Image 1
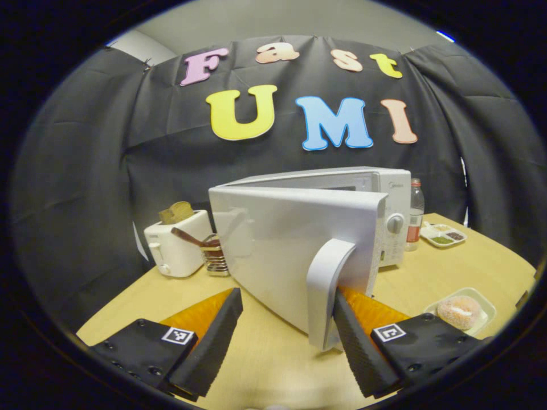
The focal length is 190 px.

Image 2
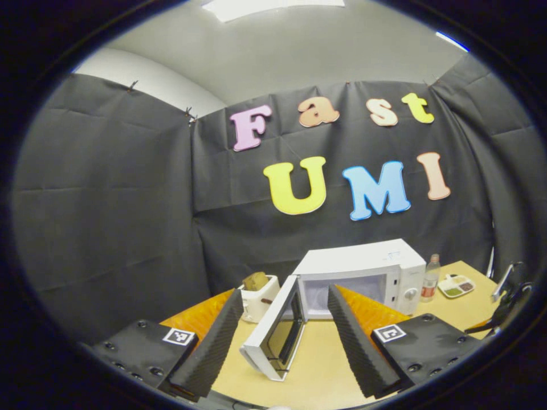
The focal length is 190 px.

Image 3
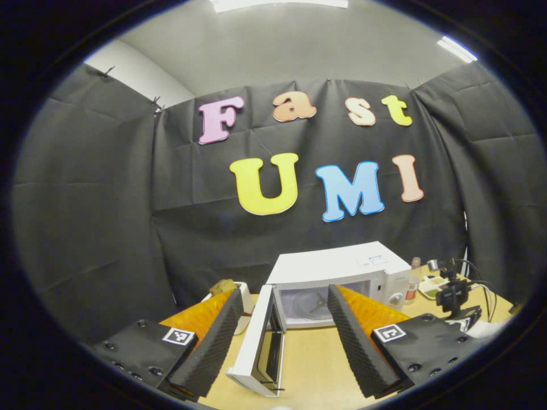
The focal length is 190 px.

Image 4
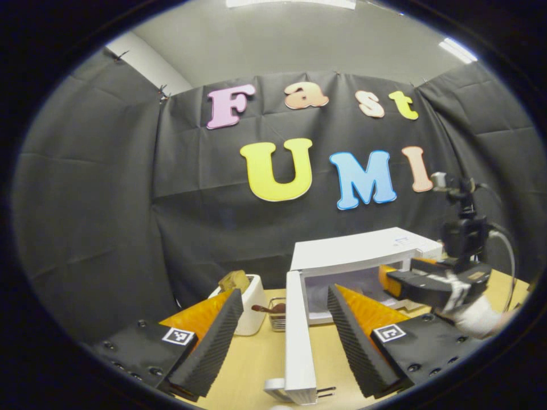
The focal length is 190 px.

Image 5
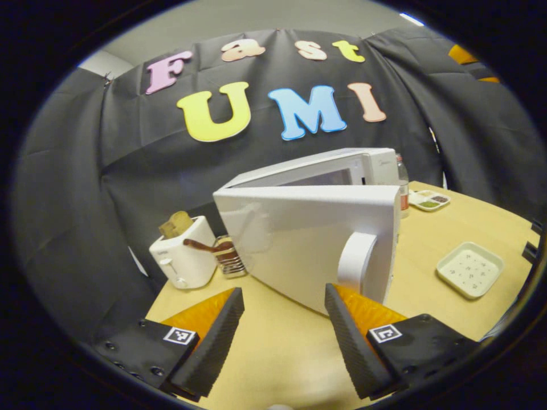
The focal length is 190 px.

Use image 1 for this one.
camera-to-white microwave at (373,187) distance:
33.3 centimetres
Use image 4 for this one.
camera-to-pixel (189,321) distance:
7.9 centimetres
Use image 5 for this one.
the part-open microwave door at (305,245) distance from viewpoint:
20.9 centimetres
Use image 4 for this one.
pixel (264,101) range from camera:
91.0 centimetres
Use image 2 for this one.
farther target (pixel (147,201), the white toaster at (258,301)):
pixel (147,201)
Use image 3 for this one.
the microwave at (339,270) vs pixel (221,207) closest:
the microwave at (339,270)
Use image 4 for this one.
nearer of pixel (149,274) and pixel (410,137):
pixel (149,274)
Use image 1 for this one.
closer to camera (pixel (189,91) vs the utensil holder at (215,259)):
the utensil holder at (215,259)
